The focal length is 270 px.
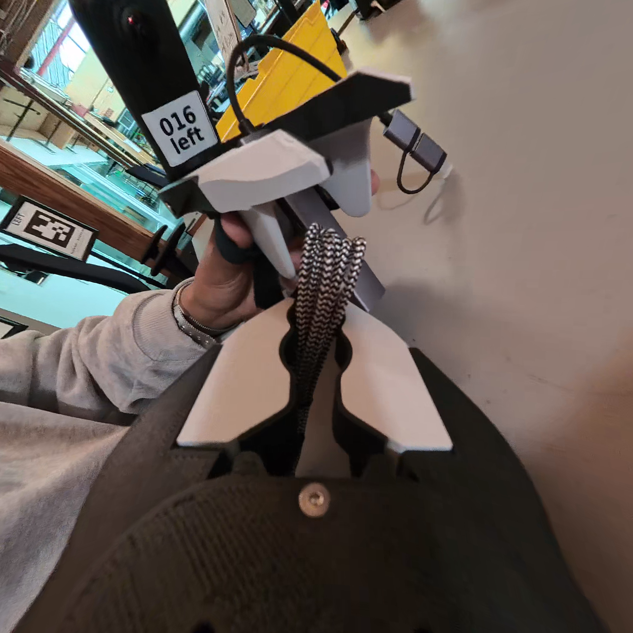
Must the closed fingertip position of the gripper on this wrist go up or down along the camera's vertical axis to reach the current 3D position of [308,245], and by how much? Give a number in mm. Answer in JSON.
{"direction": "up", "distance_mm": 19}

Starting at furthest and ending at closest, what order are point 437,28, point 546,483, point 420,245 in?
point 437,28 > point 420,245 > point 546,483

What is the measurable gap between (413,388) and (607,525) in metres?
0.076

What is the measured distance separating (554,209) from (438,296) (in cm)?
7.0

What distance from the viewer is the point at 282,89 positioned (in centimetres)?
35.9

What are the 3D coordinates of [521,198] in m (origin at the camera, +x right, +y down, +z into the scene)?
(0.117, -0.067, 0.152)

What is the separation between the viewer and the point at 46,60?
4398mm

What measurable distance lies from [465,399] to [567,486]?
5.9 centimetres

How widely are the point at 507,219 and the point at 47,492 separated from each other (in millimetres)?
356

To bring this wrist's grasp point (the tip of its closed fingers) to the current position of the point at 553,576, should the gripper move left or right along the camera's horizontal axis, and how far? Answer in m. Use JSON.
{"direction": "right", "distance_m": 0.041}

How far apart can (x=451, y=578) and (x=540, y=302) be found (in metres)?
0.125

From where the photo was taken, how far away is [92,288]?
4.290 m

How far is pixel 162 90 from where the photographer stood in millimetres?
155

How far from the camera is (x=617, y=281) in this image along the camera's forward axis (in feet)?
0.355

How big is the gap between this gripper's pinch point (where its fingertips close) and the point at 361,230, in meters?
0.122

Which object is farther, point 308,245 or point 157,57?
point 157,57

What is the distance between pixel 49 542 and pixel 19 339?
22.0cm

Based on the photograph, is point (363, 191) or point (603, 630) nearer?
point (603, 630)

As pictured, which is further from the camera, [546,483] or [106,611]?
[546,483]

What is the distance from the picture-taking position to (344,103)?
4.16 inches

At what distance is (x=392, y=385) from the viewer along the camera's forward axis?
8.1cm

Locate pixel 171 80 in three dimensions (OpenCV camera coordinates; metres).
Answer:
(-0.085, -0.138, 0.156)

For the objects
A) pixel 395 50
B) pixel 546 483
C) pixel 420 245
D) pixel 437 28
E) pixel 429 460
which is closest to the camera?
pixel 429 460

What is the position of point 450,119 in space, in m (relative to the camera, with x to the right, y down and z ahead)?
(0.114, -0.168, 0.226)

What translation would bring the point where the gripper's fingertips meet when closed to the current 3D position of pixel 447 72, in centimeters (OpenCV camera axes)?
(13.0, -23.4, 11.7)

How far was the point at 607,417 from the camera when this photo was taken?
94 millimetres

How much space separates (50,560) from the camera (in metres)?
0.176
